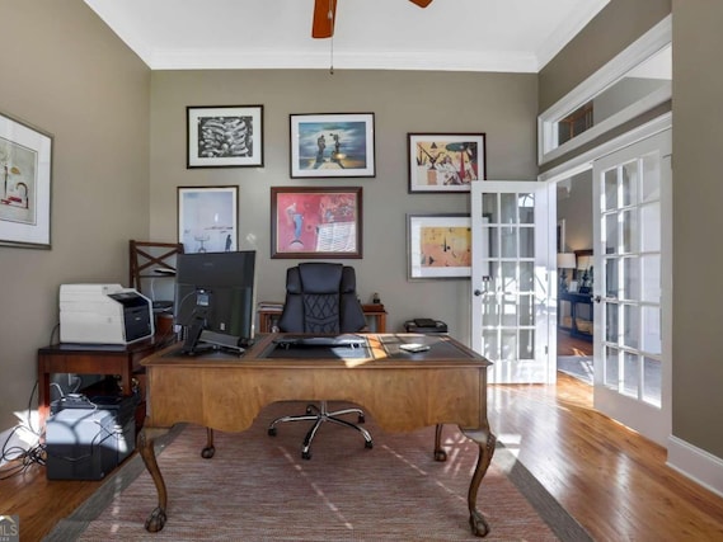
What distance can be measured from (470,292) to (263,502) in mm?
2715

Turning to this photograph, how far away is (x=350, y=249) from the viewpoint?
3.63 metres

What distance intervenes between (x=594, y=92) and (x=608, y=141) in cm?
51

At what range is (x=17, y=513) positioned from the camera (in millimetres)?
1577

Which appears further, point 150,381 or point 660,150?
point 660,150

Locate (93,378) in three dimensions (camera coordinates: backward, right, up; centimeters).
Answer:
(-267, -207, -83)

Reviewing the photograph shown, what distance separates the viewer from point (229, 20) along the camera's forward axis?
3.06 m

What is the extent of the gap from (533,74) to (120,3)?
384cm

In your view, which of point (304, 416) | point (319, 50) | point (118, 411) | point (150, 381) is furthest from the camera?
point (319, 50)

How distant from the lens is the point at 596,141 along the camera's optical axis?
301 cm

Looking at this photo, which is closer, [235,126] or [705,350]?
[705,350]

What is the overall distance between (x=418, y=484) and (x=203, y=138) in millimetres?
3530

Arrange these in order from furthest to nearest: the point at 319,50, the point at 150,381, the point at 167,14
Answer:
the point at 319,50
the point at 167,14
the point at 150,381

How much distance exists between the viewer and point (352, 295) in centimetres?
270

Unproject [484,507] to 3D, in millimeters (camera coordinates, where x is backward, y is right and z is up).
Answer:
(-1741, 581, -1125)

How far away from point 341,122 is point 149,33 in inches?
75.3

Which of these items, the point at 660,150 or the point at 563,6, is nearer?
the point at 660,150

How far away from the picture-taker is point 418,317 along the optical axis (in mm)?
3706

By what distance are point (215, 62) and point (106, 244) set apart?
6.84 feet

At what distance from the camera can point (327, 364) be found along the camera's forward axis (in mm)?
1524

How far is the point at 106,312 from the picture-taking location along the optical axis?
7.24ft

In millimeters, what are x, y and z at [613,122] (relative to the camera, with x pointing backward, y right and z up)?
(-2785, 1874, 1114)

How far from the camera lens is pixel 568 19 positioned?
318cm
